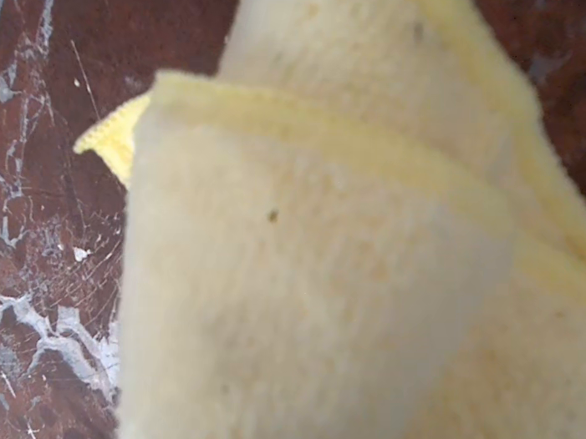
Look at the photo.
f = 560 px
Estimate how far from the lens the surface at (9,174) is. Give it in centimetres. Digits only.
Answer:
19.5
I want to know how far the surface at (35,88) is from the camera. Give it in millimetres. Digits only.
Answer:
178
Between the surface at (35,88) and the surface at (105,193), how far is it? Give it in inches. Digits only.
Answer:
1.6
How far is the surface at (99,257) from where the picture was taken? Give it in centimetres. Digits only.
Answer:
18.5
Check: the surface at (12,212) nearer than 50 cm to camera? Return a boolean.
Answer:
True
